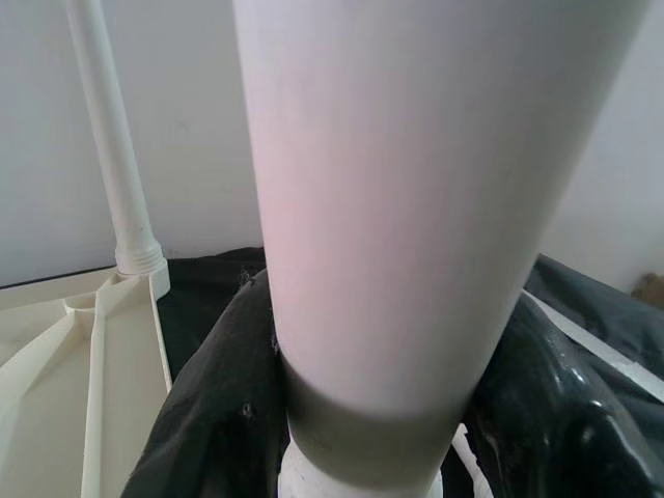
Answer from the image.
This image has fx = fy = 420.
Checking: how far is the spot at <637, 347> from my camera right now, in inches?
The spot at <637, 347> has a depth from the camera of 18.3 in.
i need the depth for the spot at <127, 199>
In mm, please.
The camera is separated from the spot at <127, 199> by 488 mm.
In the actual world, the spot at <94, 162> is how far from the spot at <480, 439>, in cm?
A straight line from the spot at <94, 162> to the spot at <480, 439> would be 51.3 cm long.
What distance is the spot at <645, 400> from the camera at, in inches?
The distance between the lens and the spot at <645, 400> is 16.3 in.
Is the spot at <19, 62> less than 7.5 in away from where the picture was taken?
no
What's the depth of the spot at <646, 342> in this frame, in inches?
The spot at <646, 342> sits 18.6 in from the camera.
